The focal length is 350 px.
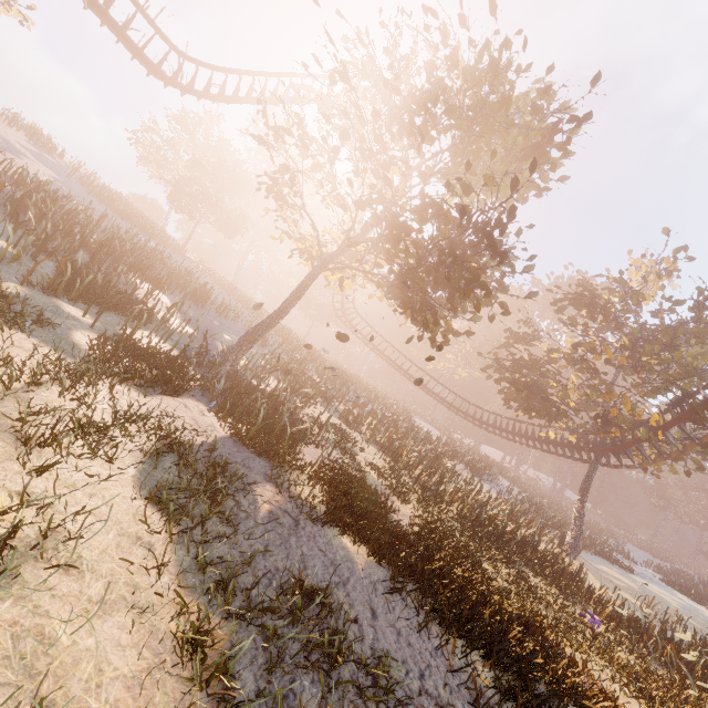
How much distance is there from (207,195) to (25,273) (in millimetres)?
31629

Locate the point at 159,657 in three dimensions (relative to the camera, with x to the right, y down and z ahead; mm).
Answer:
(-1741, 2723, 3174)

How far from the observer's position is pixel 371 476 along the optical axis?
42.5 ft

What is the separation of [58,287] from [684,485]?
9956 cm

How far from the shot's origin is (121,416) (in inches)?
247

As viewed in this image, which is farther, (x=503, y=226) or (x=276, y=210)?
(x=276, y=210)

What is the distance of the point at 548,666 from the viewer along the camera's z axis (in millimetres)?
7207

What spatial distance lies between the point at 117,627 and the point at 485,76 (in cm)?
1572

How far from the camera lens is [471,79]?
37.9ft

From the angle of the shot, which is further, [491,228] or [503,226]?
[491,228]

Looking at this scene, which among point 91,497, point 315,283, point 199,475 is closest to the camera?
point 91,497

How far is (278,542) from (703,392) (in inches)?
874

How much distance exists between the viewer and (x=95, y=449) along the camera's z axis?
524 cm

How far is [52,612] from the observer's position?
3.01 m

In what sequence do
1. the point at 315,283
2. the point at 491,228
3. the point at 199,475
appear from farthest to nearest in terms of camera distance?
the point at 315,283, the point at 491,228, the point at 199,475

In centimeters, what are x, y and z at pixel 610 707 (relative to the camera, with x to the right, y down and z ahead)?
(547, 755, 756)

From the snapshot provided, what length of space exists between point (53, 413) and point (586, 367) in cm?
2717

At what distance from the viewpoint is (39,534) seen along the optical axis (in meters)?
3.33

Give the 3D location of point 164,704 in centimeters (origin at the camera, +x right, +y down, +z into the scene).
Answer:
(-154, 284, 287)

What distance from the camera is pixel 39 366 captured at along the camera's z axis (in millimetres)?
5738

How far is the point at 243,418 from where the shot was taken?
10.0m

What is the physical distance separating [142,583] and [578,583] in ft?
61.1

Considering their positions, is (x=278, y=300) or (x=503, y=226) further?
(x=278, y=300)
